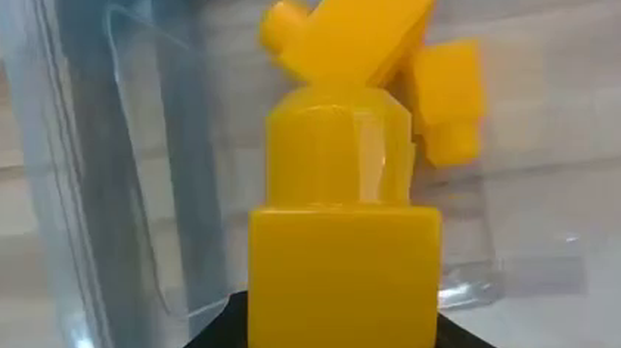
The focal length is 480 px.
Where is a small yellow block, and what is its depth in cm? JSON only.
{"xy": [441, 71], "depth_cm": 23.1}
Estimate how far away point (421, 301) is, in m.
0.078
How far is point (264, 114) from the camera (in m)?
0.279
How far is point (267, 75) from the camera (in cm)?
27.7
